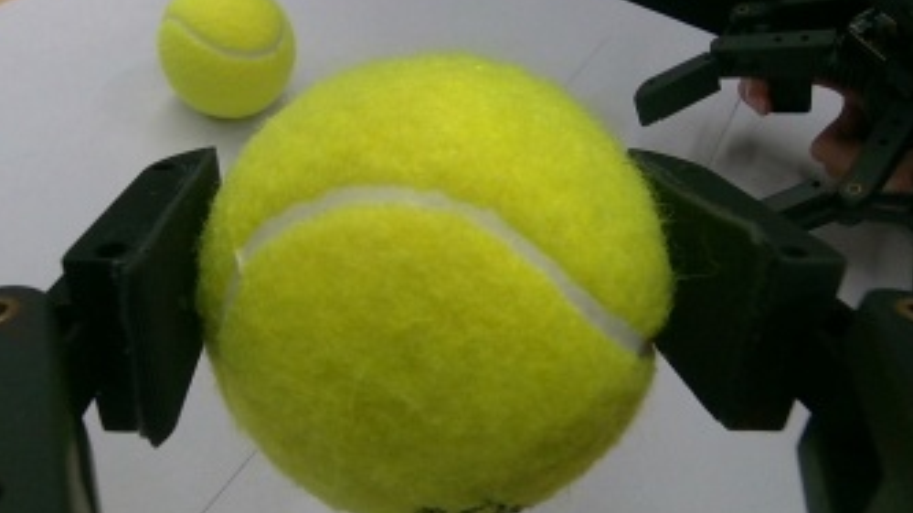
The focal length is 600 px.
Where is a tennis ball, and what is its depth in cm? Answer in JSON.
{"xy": [434, 275], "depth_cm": 7.3}
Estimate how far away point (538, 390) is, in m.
0.08
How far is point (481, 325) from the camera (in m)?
0.07
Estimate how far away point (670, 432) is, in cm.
23.0
